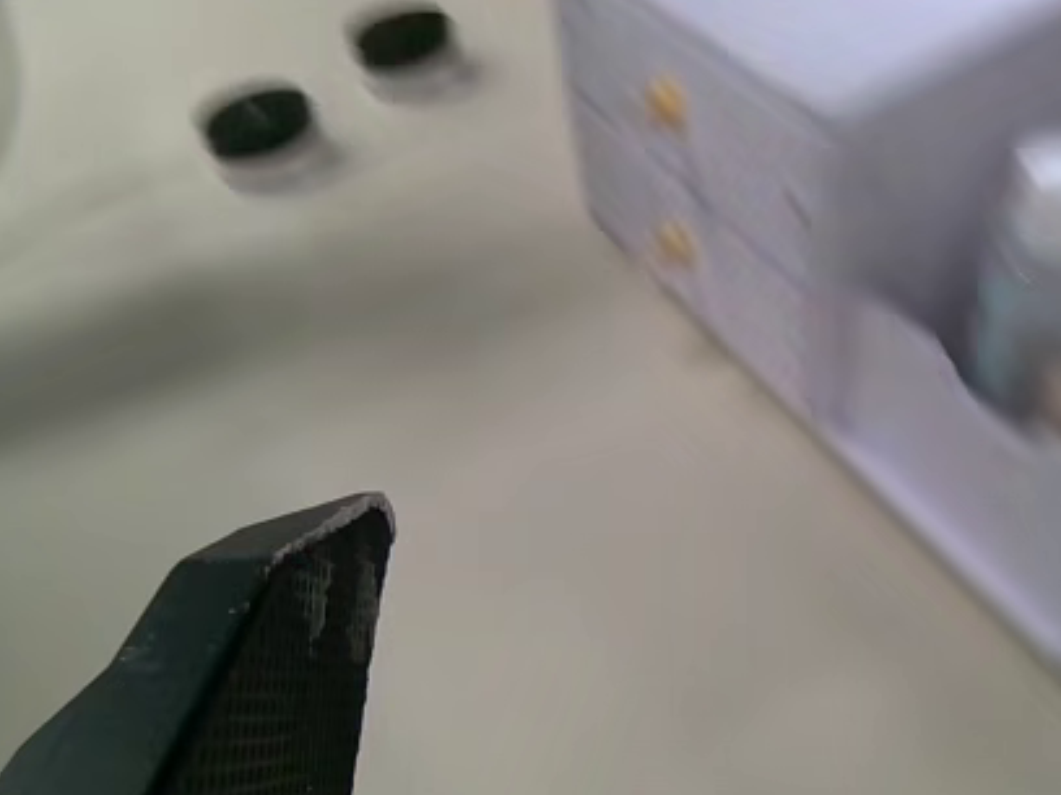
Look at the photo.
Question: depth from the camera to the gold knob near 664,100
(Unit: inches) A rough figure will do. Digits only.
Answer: 13

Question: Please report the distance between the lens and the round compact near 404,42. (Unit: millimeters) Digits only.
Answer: 528

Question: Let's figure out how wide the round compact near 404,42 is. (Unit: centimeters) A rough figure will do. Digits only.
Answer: 5

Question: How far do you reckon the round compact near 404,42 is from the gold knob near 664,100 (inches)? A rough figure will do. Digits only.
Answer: 10

